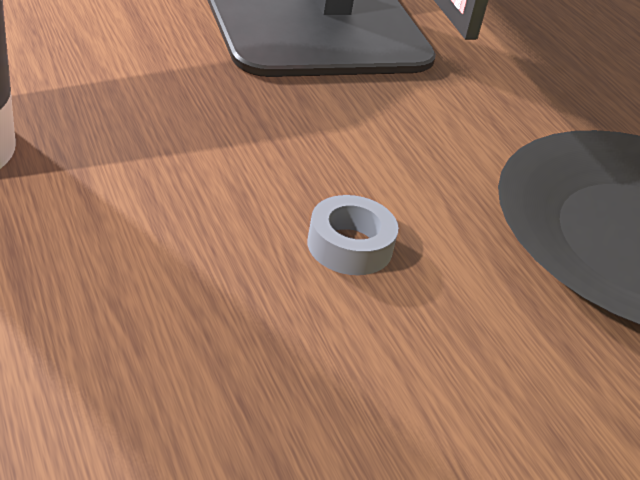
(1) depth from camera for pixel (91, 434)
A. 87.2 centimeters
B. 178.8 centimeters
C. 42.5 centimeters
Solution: C.
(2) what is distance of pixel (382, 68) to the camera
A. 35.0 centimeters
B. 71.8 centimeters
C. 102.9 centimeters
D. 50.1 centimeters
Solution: B.
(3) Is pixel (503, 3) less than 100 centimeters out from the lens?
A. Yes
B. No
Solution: A.
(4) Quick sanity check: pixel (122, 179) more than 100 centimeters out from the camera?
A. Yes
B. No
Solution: B.
